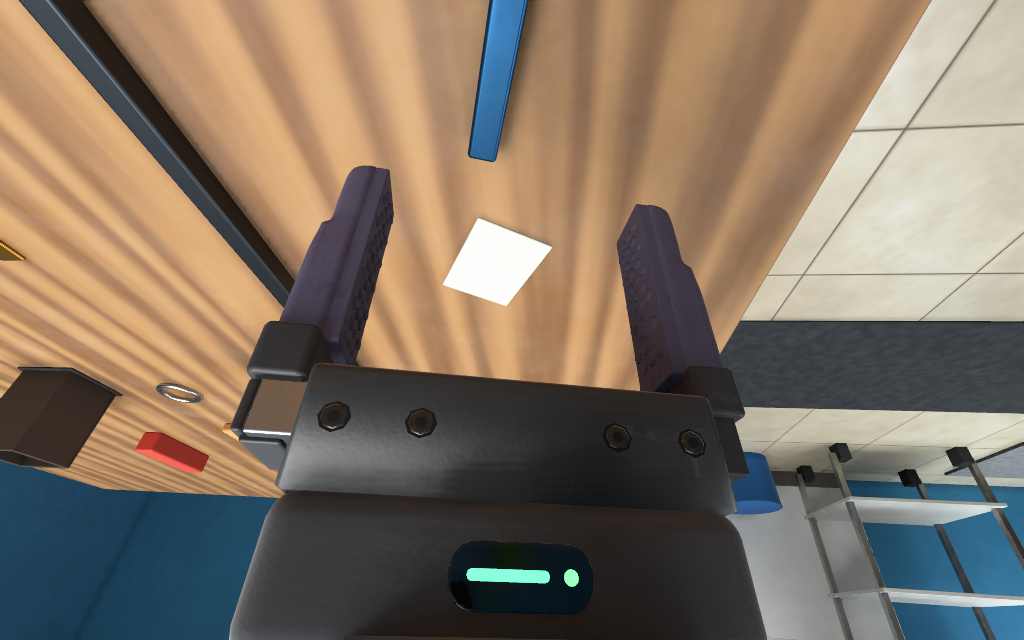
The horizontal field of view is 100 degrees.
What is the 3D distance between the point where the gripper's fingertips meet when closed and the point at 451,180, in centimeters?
12.0

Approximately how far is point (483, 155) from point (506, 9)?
6.1cm

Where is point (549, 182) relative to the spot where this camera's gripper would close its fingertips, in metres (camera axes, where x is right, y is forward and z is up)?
(0.020, 0.104, 0.041)

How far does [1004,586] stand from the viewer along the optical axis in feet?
8.570

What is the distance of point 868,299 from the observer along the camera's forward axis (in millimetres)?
1458

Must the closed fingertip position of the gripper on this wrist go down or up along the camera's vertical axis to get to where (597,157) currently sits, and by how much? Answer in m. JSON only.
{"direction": "up", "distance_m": 0.049}

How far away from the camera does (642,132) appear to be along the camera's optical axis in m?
0.204

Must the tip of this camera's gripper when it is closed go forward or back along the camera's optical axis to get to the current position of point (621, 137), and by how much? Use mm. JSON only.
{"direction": "forward", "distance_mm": 80}

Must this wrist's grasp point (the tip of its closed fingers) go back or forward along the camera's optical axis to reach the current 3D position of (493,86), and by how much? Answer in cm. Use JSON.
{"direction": "forward", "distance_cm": 5.1}

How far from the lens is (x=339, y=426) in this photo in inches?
2.52

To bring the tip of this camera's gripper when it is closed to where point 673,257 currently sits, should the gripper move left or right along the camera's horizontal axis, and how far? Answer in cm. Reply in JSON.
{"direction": "right", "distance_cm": 4.2}

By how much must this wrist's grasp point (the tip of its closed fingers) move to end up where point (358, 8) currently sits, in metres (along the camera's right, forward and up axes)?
(-0.061, 0.043, 0.090)

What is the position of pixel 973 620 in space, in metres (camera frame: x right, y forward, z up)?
(2.728, 2.533, -1.776)

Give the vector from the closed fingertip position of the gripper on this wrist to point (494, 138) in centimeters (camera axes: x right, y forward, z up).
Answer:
(-0.8, 7.0, 5.0)

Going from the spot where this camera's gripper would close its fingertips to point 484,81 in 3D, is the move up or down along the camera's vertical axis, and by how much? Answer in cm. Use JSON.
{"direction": "up", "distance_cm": 6.5}

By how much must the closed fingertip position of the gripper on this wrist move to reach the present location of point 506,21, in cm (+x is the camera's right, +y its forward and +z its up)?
(-0.2, 3.1, 7.7)

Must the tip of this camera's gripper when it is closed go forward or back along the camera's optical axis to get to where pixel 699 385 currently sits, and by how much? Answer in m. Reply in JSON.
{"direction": "back", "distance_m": 0.038}

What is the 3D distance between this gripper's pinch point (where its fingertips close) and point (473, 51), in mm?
97
